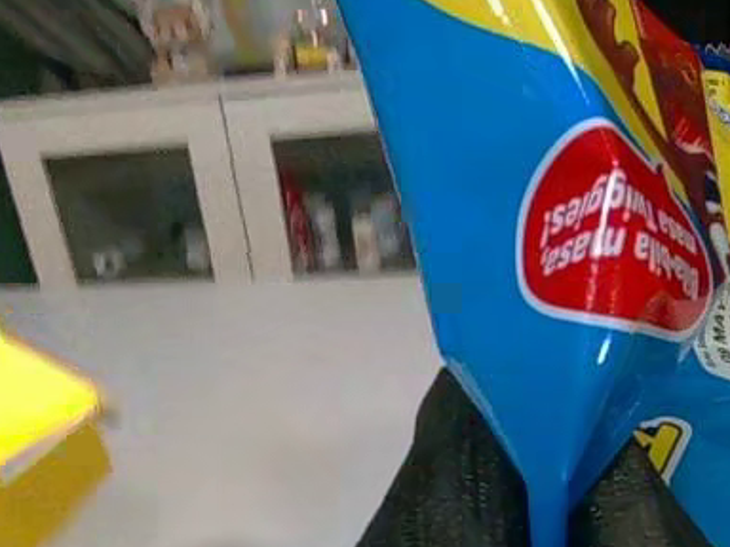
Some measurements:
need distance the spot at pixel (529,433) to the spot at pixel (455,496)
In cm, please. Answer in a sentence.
As the crow flies, the spot at pixel (529,433) to the spot at pixel (455,496) is 0.9cm.
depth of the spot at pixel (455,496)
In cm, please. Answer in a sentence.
From the viewpoint of this photo, the spot at pixel (455,496) is 6.6cm away.
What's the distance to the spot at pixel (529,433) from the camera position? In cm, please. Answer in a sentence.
In this image, the depth of the spot at pixel (529,433) is roughly 6.8cm.
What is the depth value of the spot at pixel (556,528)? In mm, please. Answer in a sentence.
Relative to the camera, the spot at pixel (556,528) sits at a depth of 65mm.
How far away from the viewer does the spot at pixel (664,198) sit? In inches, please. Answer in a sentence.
The estimated depth of the spot at pixel (664,198) from the camera is 3.2in.
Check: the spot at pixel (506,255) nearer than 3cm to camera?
no
